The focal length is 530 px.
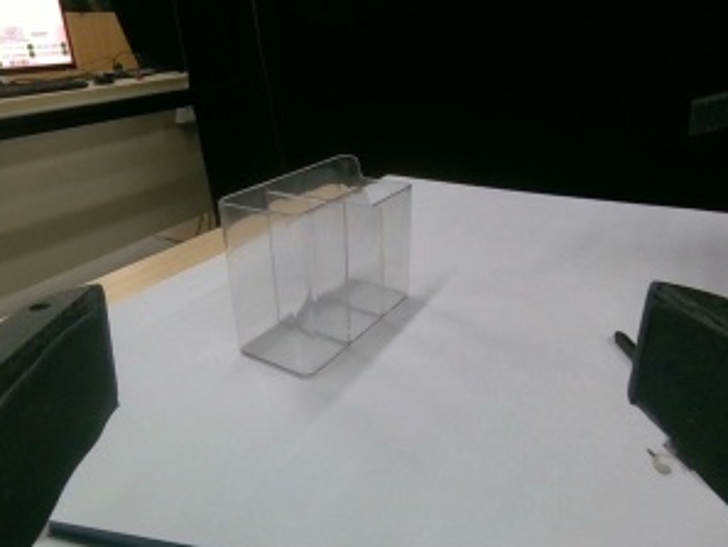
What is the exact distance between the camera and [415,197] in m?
0.629

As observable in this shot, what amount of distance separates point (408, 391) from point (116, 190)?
5.262 ft

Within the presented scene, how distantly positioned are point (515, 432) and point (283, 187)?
198mm

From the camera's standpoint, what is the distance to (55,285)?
1558 millimetres

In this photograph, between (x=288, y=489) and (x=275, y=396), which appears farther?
(x=275, y=396)

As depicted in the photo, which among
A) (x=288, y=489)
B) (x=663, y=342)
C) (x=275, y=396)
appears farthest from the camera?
(x=275, y=396)

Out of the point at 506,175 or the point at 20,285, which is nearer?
the point at 506,175

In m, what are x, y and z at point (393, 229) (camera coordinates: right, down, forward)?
(0.019, -0.029, 0.358)

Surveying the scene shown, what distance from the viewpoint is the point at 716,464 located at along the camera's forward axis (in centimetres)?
7.2

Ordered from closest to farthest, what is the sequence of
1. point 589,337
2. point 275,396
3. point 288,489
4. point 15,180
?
point 288,489
point 275,396
point 589,337
point 15,180

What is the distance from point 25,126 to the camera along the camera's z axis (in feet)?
3.221

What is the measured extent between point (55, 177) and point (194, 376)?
1.425m

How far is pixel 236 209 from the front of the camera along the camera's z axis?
0.286 metres

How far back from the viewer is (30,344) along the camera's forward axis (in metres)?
0.065

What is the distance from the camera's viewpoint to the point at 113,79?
174.0 cm

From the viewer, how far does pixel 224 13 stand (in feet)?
4.484

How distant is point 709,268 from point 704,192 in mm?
698

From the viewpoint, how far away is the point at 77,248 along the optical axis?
1.559 metres

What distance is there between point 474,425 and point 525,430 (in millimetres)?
25

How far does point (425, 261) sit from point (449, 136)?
889 millimetres

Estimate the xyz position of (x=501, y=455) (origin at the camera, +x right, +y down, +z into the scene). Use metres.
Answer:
(0.064, 0.085, 0.256)

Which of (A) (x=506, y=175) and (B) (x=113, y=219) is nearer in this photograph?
(A) (x=506, y=175)

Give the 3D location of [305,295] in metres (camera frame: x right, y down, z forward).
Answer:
(-0.033, 0.012, 0.290)
